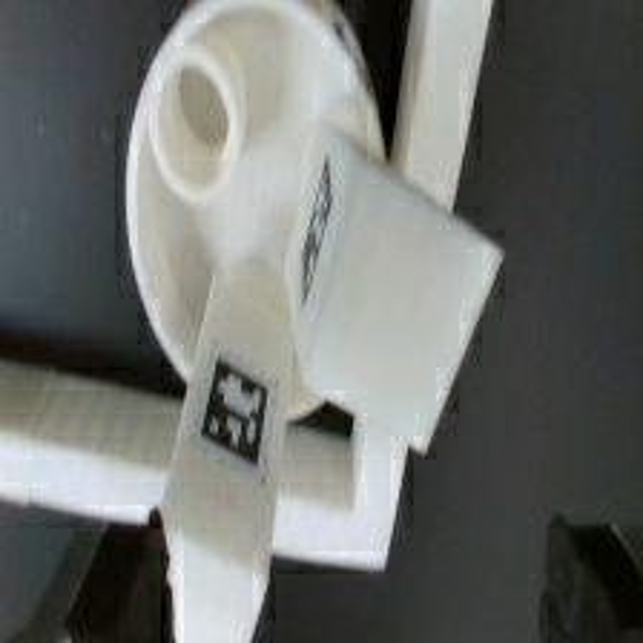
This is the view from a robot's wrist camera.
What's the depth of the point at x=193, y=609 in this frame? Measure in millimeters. ~146 mm
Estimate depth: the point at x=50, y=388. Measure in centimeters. ~22.2 cm
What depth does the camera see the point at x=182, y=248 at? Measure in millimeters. ~198 mm
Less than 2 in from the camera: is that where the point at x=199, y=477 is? no
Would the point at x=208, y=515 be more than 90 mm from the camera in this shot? yes
